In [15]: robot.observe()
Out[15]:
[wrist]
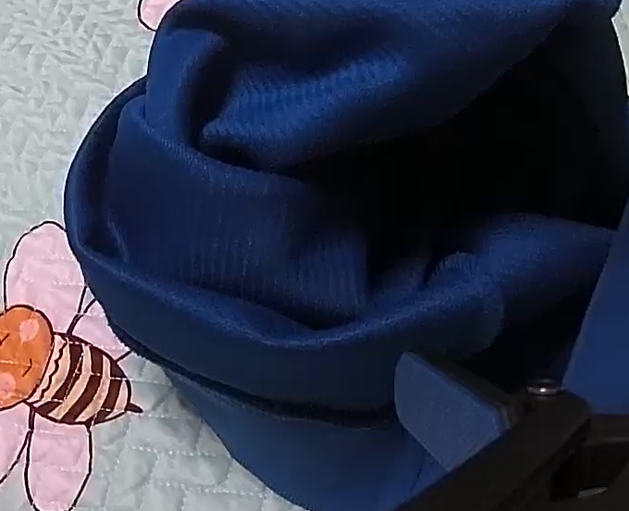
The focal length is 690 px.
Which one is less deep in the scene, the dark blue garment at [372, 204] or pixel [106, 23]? The dark blue garment at [372, 204], it seems.
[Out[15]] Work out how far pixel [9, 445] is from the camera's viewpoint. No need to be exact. About 27 centimetres.
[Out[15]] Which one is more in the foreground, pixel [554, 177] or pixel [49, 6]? That's pixel [554, 177].
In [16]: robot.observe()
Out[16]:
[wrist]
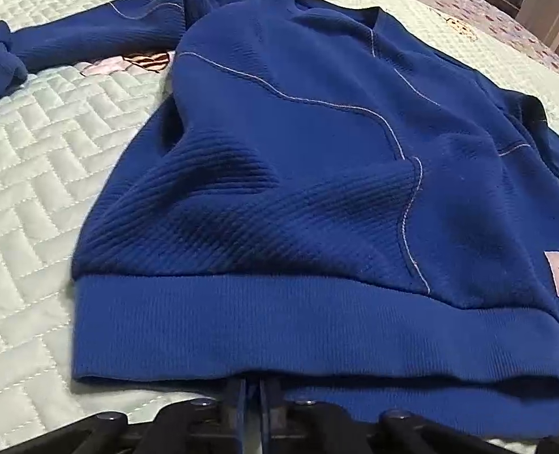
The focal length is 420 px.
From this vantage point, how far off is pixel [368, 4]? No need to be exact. That's 65 centimetres.
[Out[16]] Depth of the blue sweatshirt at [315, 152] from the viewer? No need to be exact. 25 centimetres or so.
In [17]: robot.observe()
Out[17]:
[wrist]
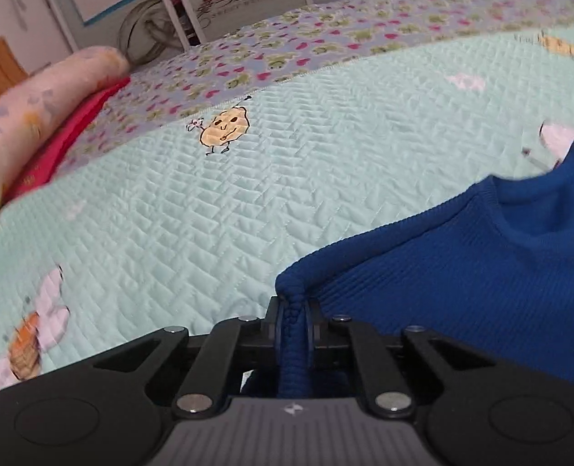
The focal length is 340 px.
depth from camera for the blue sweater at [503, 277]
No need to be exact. It's 16 centimetres away.
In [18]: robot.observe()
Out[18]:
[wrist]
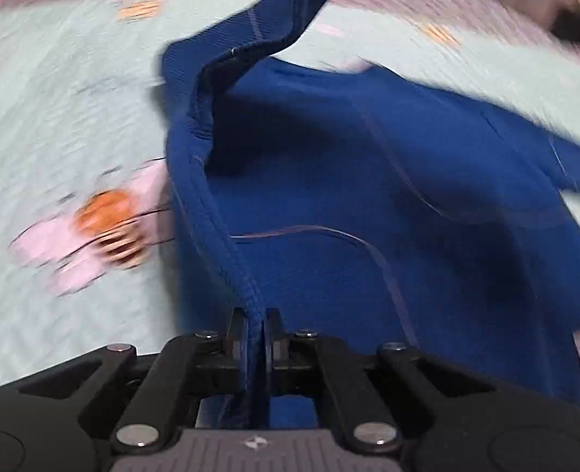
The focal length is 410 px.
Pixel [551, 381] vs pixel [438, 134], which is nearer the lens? Pixel [551, 381], by the look of it.
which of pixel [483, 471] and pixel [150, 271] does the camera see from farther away Pixel [150, 271] sits farther back.
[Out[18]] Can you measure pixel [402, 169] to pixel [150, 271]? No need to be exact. Around 21 centimetres.
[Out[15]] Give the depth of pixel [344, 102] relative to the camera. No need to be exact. I'd estimate 19 centimetres.
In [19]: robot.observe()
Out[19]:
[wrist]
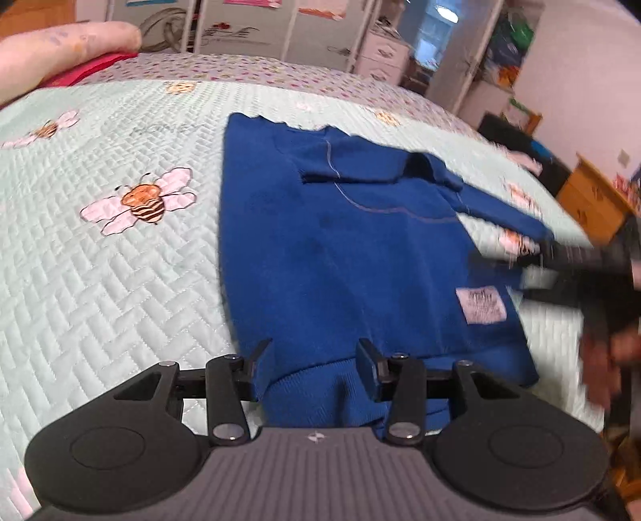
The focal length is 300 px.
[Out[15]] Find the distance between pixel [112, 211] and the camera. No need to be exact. 22 centimetres or so.
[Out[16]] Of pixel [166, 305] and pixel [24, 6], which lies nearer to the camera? It's pixel [166, 305].
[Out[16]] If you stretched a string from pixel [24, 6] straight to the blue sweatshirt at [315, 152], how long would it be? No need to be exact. I'd say 38 centimetres.
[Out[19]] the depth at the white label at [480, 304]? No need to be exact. Looks like 29 centimetres.
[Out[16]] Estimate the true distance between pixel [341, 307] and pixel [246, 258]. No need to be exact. That's roughly 5 centimetres.
